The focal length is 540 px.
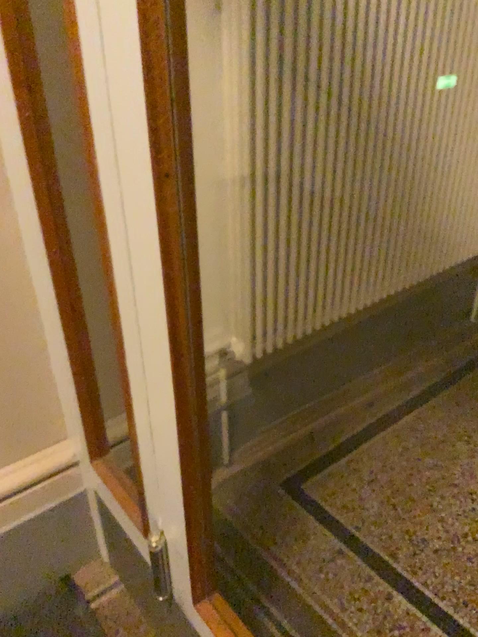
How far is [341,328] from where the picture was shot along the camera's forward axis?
2154mm

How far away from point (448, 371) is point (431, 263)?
0.51 m

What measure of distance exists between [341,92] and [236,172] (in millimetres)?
408

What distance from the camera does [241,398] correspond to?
1918mm

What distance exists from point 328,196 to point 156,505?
109 centimetres

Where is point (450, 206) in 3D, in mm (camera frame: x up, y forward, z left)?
(435, 2215, -881)

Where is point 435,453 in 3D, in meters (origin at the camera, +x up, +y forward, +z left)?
(-0.52, 1.96, -0.73)

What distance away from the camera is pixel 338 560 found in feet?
5.19

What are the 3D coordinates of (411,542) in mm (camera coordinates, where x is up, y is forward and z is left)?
(-705, 1632, -527)

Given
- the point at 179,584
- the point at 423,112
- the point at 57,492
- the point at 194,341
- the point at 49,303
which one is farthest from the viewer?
the point at 423,112

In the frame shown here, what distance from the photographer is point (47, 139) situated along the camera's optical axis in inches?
40.5

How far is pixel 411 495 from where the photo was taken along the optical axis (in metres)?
1.79

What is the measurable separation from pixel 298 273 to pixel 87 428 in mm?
830

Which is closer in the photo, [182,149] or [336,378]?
[182,149]

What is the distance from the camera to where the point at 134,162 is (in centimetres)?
67

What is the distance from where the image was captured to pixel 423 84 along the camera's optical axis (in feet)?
5.84

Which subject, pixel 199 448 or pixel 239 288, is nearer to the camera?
pixel 199 448

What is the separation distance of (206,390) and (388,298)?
888 millimetres

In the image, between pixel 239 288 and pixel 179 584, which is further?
pixel 239 288

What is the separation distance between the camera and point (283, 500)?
69.9 inches

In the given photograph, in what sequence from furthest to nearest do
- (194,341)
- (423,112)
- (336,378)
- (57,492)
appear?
1. (336,378)
2. (423,112)
3. (57,492)
4. (194,341)

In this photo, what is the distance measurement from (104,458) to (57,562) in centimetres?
41

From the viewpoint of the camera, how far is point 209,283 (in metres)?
1.70
